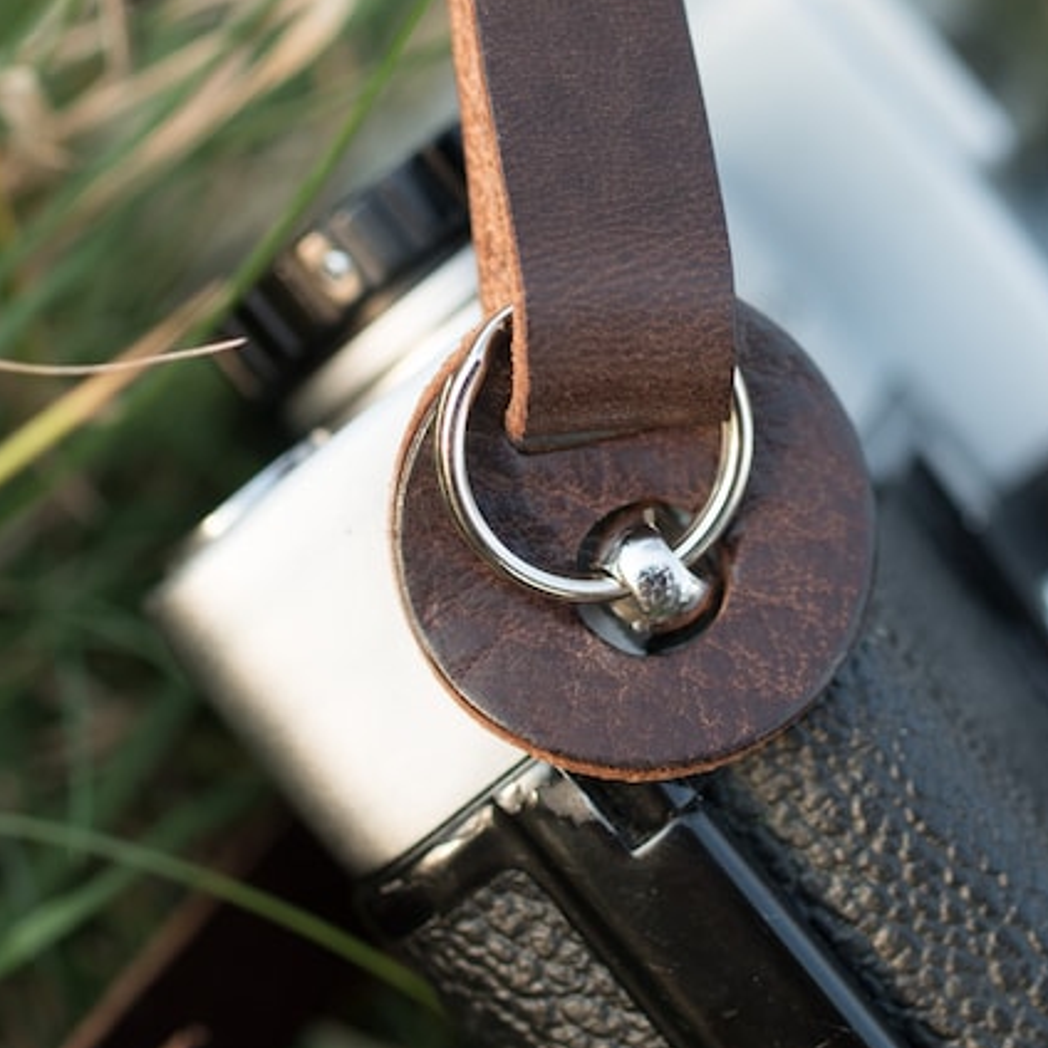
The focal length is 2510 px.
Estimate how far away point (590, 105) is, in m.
0.136
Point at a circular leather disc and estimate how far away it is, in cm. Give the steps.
Location: (551, 521)
Endpoints: (417, 630), (868, 526)
Span in pixels = sqrt((868 - 417)^2 + (630 - 526)^2) = 463 px
Physical span ≈ 2.5 cm
Distance = focal length * physical span / span in pixels = 2510 * 2.5 / 463 = 13.6 cm
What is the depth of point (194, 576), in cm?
13.9
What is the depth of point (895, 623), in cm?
14.4
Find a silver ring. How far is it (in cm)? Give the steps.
Location: (551, 578)
Endpoints: (439, 457), (737, 509)
Span in pixels = sqrt((737 - 439)^2 + (509 - 457)^2) = 303 px
Physical span ≈ 1.6 cm
Distance = focal length * physical span / span in pixels = 2510 * 1.6 / 303 = 13.3 cm
